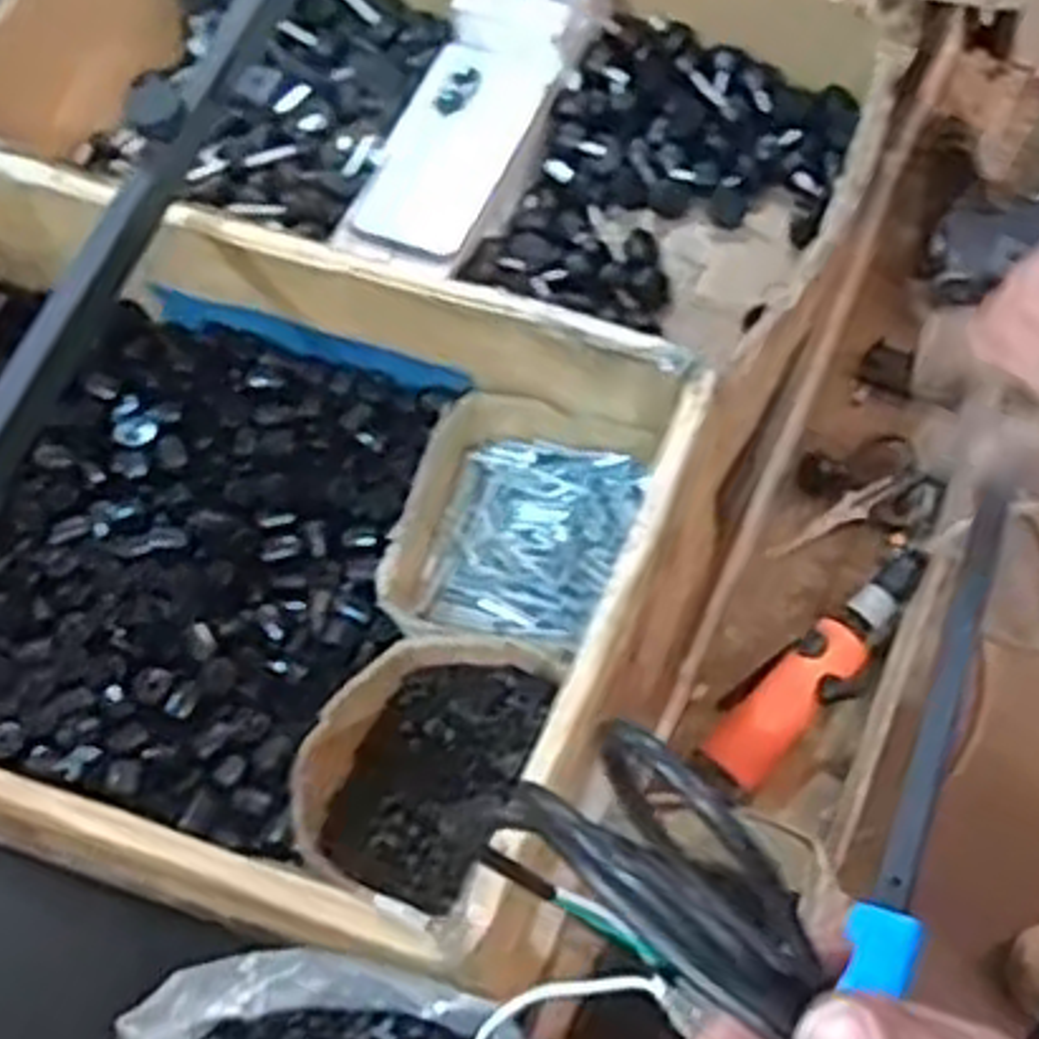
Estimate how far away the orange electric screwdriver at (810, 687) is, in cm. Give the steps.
Edge pixels: (927, 556), (710, 778)
Actual span across the view ≈ 18.9 cm
Span in the image = √((927 - 710)² + (778 - 556)²) = 310 px
Focal length ≈ 1460 px
Distance from the camera = focal length · actual span / span in the image = 1460 · 18.9 / 310 = 89.0 cm
